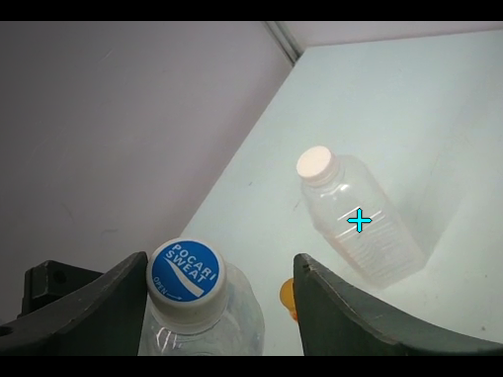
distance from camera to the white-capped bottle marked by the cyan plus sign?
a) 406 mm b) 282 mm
a
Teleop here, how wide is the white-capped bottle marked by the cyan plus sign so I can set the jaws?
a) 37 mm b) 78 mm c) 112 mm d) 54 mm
b
